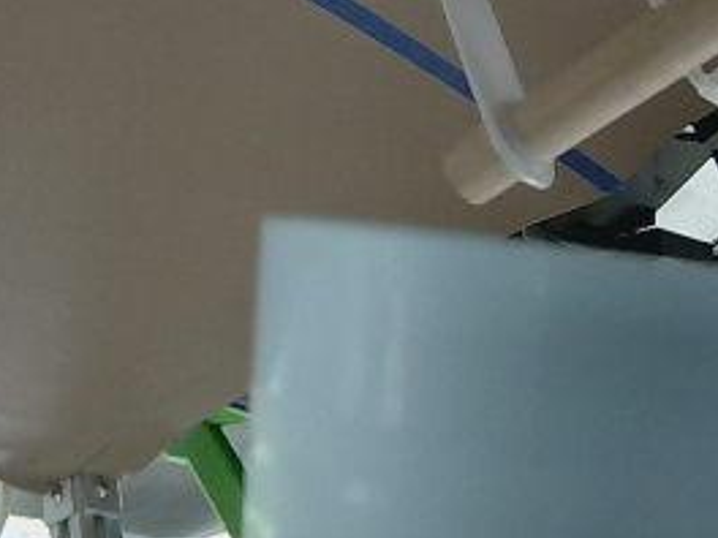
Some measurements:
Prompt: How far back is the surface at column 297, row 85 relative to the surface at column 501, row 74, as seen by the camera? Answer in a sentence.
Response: The surface at column 297, row 85 is farther by 24.4 centimetres.

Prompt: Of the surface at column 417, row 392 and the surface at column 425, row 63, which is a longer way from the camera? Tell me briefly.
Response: The surface at column 425, row 63.

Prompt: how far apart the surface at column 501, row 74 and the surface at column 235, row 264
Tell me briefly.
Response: Best guess: 36.7 centimetres.

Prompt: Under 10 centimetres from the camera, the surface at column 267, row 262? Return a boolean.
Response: false

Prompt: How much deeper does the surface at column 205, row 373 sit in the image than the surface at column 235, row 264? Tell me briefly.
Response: Around 9.3 centimetres deeper.

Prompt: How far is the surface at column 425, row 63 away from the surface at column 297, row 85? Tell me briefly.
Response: Estimated: 5.2 centimetres.

